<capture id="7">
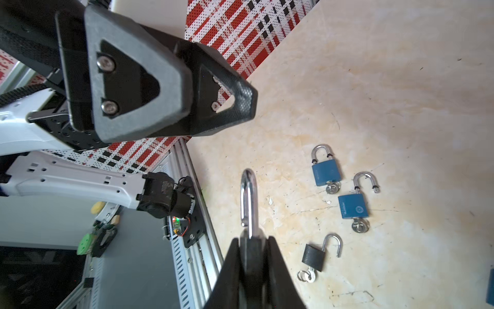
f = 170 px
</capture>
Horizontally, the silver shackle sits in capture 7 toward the right.
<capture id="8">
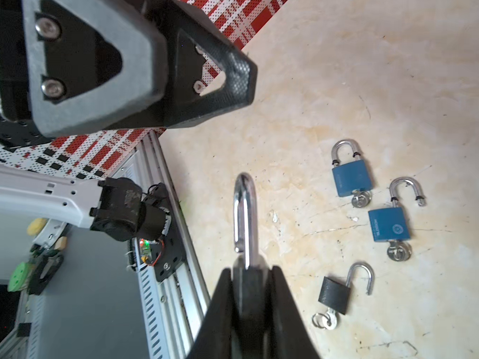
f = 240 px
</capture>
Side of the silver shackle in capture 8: right.
